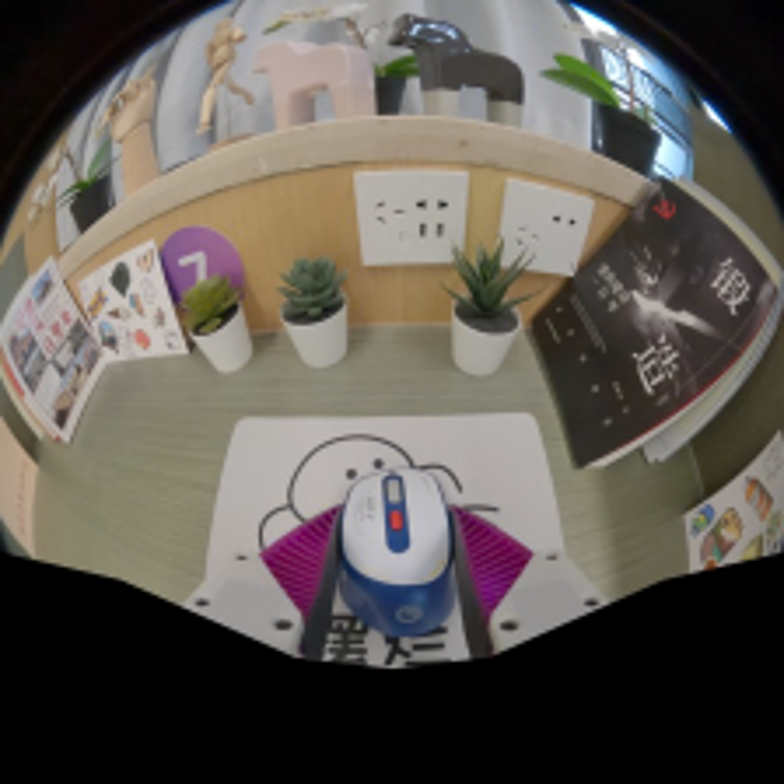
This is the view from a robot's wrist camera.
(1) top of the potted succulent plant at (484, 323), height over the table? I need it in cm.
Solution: ~10.4 centimetres
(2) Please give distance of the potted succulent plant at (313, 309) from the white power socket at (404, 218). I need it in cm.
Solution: ~10.5 centimetres
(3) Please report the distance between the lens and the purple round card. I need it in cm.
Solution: ~23.6 centimetres
